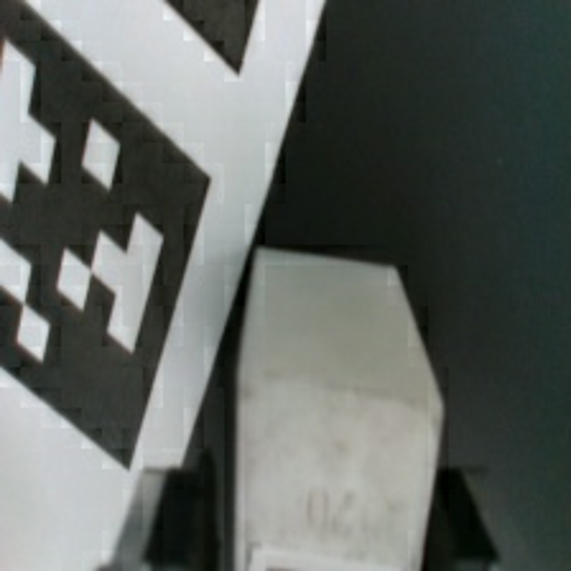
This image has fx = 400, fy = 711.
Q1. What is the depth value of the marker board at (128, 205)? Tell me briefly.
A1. 88 millimeters.

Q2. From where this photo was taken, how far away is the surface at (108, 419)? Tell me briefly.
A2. 100 millimeters, roughly.

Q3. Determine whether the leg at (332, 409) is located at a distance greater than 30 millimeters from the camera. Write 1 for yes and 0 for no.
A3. 1

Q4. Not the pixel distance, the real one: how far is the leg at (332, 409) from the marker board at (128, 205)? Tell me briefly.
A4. Around 55 millimeters.

